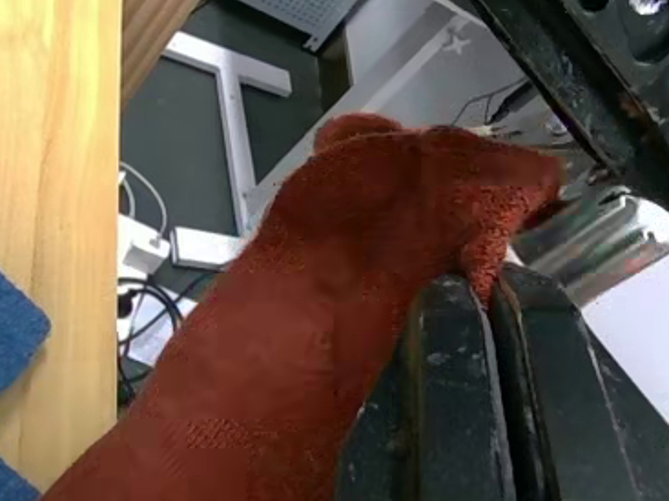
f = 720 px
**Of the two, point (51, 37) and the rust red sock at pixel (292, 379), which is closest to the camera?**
It looks like the rust red sock at pixel (292, 379) is nearer.

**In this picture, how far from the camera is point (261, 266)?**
Roughly 13.6 cm from the viewpoint.

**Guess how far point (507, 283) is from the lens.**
I'd say 8.5 cm.

